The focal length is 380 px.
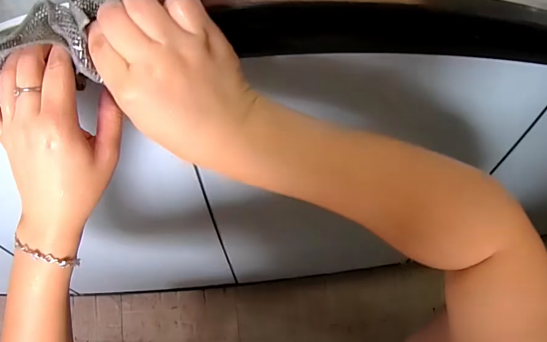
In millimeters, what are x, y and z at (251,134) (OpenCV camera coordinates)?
(-12, -21, 212)

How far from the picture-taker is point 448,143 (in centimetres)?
37.5

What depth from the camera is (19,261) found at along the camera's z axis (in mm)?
212

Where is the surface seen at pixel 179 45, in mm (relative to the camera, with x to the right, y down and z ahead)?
(-50, -66, 188)

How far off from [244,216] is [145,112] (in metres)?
0.564

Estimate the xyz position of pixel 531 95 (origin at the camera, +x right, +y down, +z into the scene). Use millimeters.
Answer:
(303, -96, 369)

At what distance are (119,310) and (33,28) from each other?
2.735 feet

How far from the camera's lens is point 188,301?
2.877 feet

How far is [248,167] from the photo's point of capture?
0.725ft

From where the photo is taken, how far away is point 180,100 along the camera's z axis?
196 millimetres

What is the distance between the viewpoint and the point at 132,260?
2.306ft

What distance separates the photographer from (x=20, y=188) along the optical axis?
8.18 inches

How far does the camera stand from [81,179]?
21.3cm

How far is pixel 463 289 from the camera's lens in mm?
230
